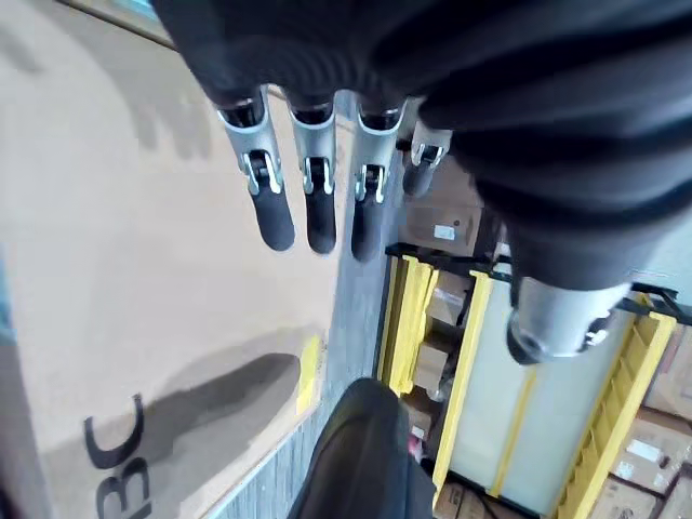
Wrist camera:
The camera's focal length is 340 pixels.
What is the direct line distance between the surface at (585, 256) and the surface at (195, 347)?
(A) 292 mm (B) 1401 mm (C) 639 mm (D) 133 mm
A

How much distance separates the camera from the surface at (321, 156)?
(A) 82 mm (B) 214 mm (C) 133 mm (D) 344 mm
C

Now find how far the surface at (96, 230) is from the surface at (214, 347).
(A) 80 mm (B) 139 mm (C) 422 mm (D) 243 mm
B

Based on this photo, what's the distance between the surface at (321, 156) and the surface at (393, 104)?
(A) 34 mm (B) 56 mm
B

Tell me which of the surface at (585, 256) and the surface at (96, 230) sits nearer to the lens.
(A) the surface at (96, 230) (B) the surface at (585, 256)
B

Is it the surface at (195, 347) or the surface at (263, 300) that's closer to the camera?
(A) the surface at (195, 347) (B) the surface at (263, 300)
A

Find the depth of the surface at (393, 104).
(A) 138 mm (B) 81 mm
B

